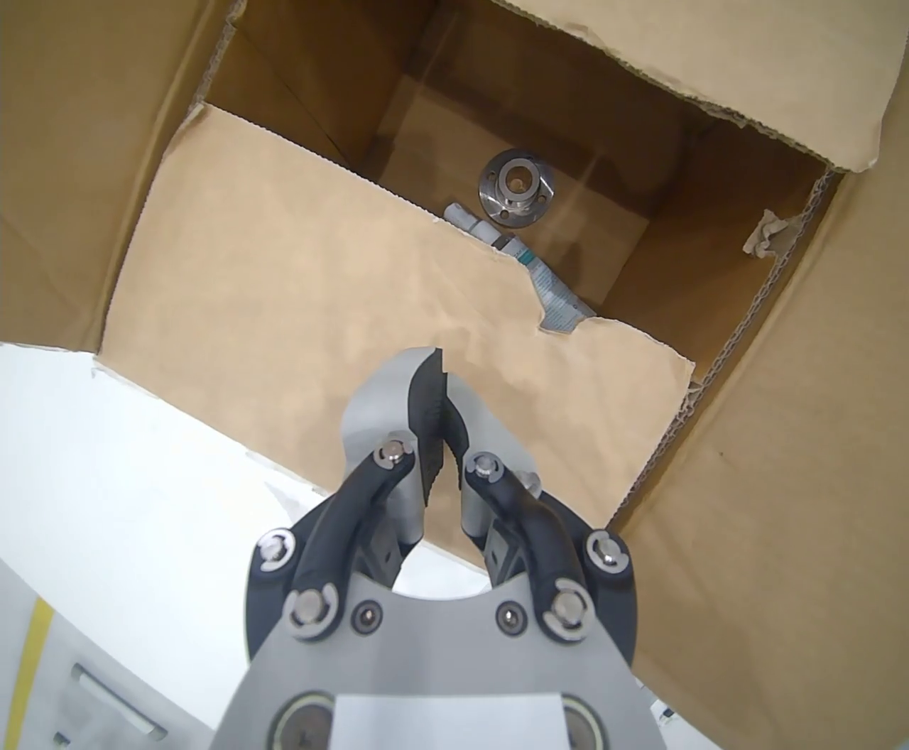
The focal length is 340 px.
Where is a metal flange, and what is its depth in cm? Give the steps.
Position in the image: (516, 189)
Edges: (481, 174), (550, 205)
Size in pixels = √((550 - 481)² + (205 - 174)²) = 76 px
True size ≈ 5.8 cm
Distance = focal length · true size / size in pixels = 340 · 5.8 / 76 = 25.9 cm
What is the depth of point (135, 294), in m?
0.14
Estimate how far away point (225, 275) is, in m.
0.13
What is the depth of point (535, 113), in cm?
25.2
